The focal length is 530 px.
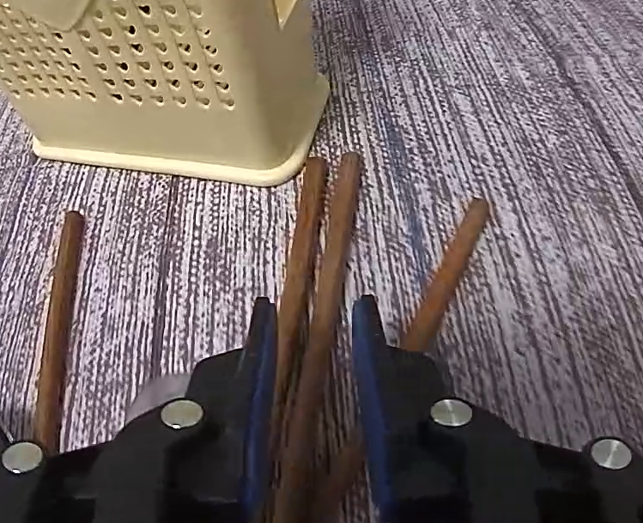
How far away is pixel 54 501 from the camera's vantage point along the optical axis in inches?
2.70

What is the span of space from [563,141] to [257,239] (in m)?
0.12

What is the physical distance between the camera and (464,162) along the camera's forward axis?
0.18 metres

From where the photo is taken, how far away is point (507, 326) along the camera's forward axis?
0.479 feet

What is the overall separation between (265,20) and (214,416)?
0.11 meters

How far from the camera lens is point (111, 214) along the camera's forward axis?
18.9 centimetres

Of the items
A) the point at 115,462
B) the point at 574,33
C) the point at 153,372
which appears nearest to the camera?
the point at 115,462

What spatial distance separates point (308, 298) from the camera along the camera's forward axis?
158 mm

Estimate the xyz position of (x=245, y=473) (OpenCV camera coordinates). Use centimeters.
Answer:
(-1.1, 3.3, 7.6)

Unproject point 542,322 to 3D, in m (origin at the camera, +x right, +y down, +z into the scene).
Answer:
(0.064, 0.019, 0.145)

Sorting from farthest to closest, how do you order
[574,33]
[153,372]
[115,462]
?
[574,33] > [153,372] > [115,462]

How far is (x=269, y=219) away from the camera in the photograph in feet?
0.59

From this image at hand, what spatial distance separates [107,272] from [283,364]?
74mm

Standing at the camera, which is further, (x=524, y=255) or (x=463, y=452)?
(x=524, y=255)

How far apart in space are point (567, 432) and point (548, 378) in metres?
0.02

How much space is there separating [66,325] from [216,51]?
4.03 inches

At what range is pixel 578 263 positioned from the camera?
0.15 metres

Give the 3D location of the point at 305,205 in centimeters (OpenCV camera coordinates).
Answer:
(-0.5, -1.8, 17.3)

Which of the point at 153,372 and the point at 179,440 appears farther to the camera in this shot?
the point at 153,372

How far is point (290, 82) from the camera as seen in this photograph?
16.8 centimetres

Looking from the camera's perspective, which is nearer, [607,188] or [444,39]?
[607,188]

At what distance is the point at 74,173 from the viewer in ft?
0.67

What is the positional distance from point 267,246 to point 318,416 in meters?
0.06
